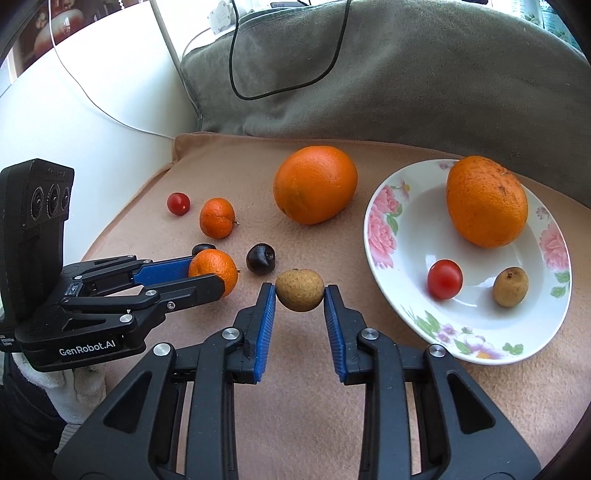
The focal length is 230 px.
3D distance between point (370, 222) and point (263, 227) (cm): 10.7
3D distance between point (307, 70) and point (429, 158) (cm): 17.0
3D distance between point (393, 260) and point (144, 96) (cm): 47.4
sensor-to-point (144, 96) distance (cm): 29.8
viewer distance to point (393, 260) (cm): 13.4
